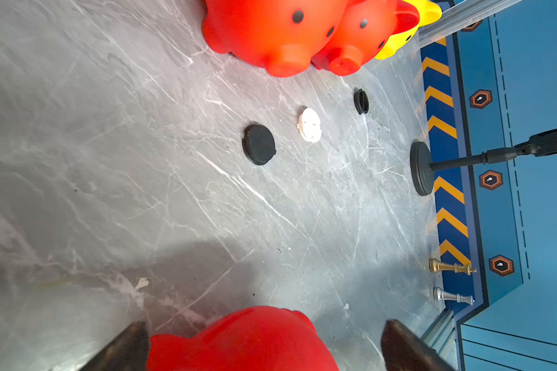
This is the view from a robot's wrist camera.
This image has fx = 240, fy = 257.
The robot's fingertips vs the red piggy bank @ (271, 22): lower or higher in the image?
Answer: lower
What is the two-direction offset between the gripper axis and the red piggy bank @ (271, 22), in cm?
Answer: right: 0.3 centimetres; up: 11.0 centimetres
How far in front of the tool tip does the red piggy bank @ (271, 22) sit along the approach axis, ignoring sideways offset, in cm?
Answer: about 12.1 centimetres
